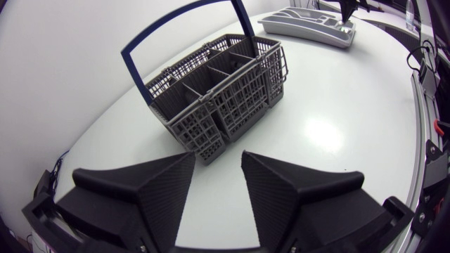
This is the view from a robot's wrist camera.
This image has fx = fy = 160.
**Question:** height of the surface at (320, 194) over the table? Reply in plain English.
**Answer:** It's 17.6 cm up.

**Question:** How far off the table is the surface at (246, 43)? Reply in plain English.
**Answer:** Its height is 11.1 cm.

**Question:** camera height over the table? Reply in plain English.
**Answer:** The camera is at 22.7 cm.

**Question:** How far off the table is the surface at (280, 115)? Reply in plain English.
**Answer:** It's 0.0 cm up.

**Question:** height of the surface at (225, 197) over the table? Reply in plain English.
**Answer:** It's 0.0 cm up.

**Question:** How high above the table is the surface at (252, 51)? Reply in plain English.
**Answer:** Its height is 8.9 cm.

